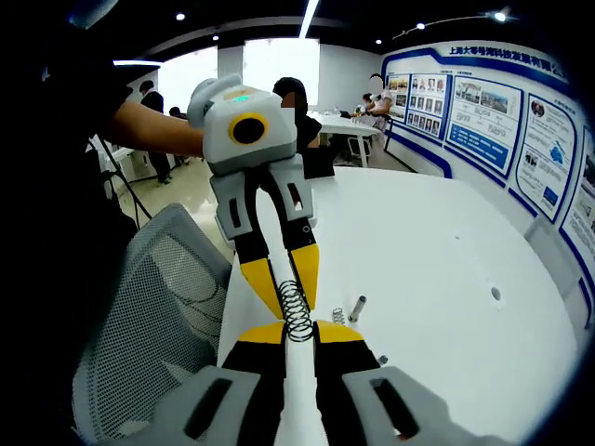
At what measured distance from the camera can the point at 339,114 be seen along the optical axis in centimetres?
320.0

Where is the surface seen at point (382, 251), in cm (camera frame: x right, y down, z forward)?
(17.9, 4.7, 40.3)

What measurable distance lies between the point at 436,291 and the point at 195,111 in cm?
45.7

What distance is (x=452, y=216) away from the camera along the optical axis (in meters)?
0.529

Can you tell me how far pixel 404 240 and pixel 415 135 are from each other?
337.3 cm

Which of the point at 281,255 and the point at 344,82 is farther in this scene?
the point at 344,82

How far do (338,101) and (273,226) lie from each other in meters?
4.501

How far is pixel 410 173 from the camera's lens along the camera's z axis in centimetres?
81.5

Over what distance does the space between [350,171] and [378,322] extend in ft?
2.072

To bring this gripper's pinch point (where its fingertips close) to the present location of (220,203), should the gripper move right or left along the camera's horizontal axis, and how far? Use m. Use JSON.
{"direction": "left", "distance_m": 0.070}

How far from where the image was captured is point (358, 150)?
2222 mm

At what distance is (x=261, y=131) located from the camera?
127 millimetres

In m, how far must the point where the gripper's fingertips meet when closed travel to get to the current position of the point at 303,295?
0.018

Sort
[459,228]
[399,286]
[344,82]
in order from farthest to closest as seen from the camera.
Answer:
[344,82] > [459,228] > [399,286]

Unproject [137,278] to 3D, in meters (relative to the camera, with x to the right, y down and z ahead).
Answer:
(-0.227, 0.067, 0.195)

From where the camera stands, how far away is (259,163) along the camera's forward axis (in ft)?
0.525

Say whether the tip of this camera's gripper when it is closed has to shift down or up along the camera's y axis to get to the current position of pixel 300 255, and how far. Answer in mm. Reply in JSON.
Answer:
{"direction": "up", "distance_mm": 44}

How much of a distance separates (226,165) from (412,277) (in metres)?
0.377

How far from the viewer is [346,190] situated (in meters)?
0.623

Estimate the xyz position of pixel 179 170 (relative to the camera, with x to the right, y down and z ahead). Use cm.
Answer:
(-223.7, -110.0, 301.5)

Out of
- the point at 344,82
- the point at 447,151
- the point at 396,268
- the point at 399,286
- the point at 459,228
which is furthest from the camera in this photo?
the point at 344,82

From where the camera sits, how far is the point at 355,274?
35.3cm

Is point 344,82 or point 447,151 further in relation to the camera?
point 344,82

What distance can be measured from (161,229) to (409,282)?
0.446 meters

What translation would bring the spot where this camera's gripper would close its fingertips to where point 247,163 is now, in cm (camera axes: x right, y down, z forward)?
(-4.9, -11.8, 2.9)

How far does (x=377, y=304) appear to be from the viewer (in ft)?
0.985

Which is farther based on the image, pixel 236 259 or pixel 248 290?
pixel 236 259
